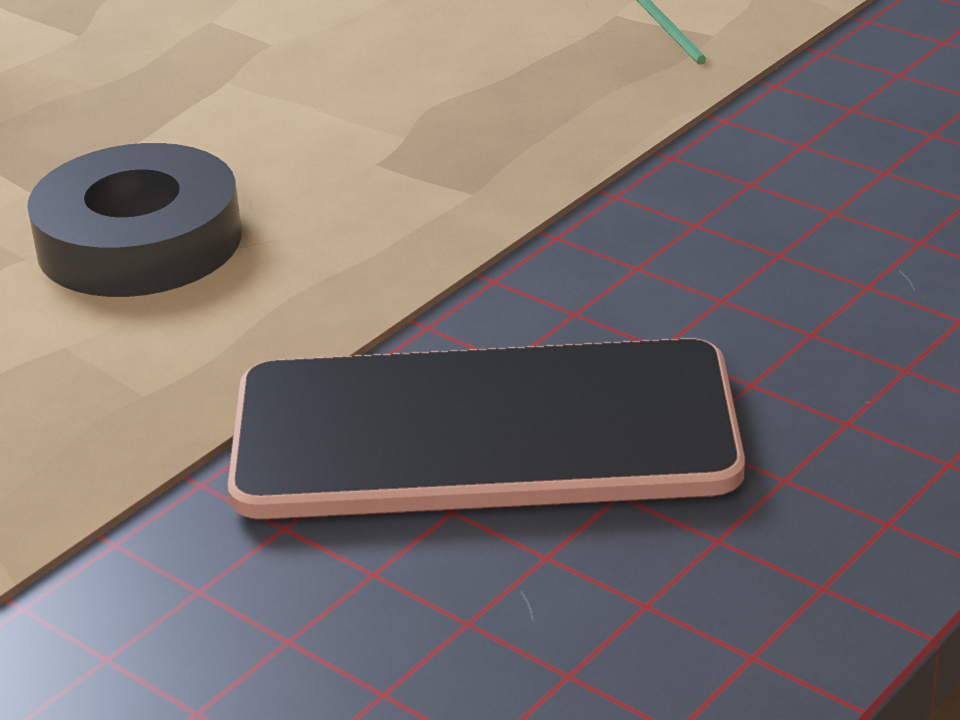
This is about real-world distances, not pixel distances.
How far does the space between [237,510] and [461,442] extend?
0.066 m

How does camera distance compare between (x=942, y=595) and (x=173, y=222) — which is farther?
(x=173, y=222)

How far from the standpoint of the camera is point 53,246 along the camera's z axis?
697mm

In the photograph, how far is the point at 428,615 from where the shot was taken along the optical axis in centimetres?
56.6

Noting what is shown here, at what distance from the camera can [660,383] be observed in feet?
2.065

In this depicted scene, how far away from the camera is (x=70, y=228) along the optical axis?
0.698 metres

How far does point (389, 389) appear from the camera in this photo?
63.3 centimetres

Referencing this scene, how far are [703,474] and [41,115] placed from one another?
1.100 feet

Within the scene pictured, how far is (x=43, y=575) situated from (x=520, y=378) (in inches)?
5.92

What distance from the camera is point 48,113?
807mm

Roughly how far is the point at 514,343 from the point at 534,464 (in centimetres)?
7.8

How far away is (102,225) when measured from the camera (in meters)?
0.699

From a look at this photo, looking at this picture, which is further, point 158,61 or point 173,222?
point 158,61

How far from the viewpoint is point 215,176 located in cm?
72.2

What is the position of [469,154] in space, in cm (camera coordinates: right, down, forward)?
(-0.4, -7.4, 76.6)

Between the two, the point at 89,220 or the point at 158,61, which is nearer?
the point at 89,220

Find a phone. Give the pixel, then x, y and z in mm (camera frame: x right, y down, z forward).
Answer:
[484,429], at (1, 20, 615)

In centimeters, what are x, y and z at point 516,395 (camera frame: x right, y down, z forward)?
(1.1, 1.0, 62.8)
